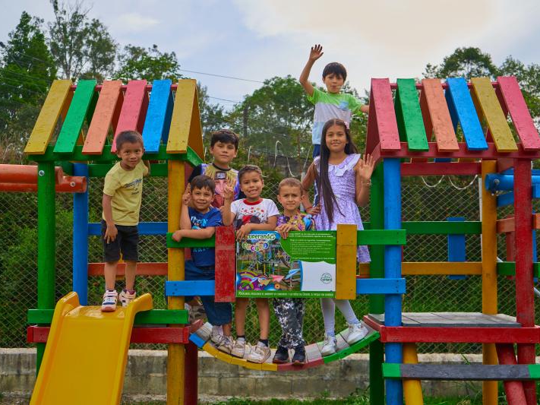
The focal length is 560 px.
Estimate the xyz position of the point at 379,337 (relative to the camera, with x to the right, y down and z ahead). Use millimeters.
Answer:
(835, 1032, 4269)

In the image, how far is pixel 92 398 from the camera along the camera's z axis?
11.8ft

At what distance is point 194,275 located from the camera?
14.6ft

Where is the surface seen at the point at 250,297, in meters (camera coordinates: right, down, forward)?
(-0.15, 0.70, 4.12)

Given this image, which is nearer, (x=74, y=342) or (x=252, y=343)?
(x=74, y=342)

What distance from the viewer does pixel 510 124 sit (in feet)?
42.5

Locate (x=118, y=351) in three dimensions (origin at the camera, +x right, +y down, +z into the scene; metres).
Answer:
(-1.01, 1.00, 3.76)

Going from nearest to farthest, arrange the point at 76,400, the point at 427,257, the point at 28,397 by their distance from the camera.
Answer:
the point at 76,400, the point at 28,397, the point at 427,257

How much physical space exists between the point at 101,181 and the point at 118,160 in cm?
381

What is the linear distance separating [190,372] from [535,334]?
2903 mm

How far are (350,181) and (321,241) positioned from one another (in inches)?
27.1

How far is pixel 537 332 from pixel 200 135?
10.5 feet

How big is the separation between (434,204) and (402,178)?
2702 millimetres

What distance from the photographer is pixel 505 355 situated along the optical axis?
13.6ft

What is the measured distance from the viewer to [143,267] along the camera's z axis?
5258mm

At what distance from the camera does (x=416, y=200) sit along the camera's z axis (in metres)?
7.92

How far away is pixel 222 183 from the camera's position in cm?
488

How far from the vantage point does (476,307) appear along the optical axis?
310 inches

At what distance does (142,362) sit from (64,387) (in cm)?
320

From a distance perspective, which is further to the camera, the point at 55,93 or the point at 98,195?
the point at 98,195

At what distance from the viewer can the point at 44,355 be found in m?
3.74

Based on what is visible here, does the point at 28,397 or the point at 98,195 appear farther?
the point at 98,195

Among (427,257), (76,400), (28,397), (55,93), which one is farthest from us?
(427,257)
